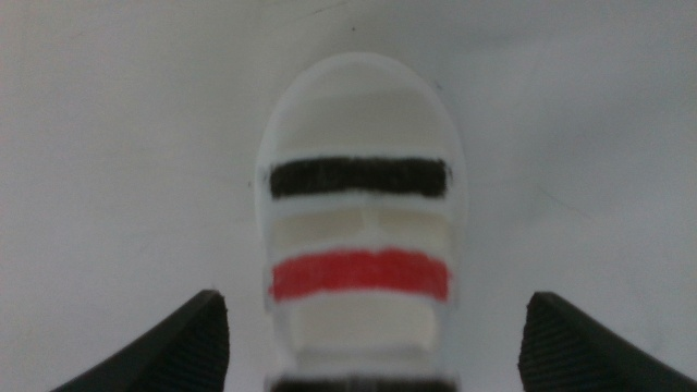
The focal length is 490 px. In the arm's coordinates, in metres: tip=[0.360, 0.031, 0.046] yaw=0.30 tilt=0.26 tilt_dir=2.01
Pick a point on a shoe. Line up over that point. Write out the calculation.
Shoe: at (359, 240)
Where the gripper would land: (371, 331)
Gap right in the picture ≈ -0.003 m
Gap up in the picture ≈ 0.025 m
Picture right, in the arm's axes = (cos(yaw), sin(yaw)) = (cos(0.30), sin(0.30)) = (0.955, 0.296)
Picture up, in the arm's axes = (-sin(yaw), cos(yaw)) = (-0.296, 0.955)
Move = gap right × picture right + gap up × picture up = -0.003 × (0.955, 0.296) + 0.025 × (-0.296, 0.955) = (-0.010, 0.023) m
Target = tip + move = (0.360, 0.031) + (-0.010, 0.023) = (0.350, 0.054) m
Distance to move = √((-0.010)² + 0.023²) = 0.025 m
Lined up before moving (within 0.02 m)? 0.025 ≥ 0.02, so no
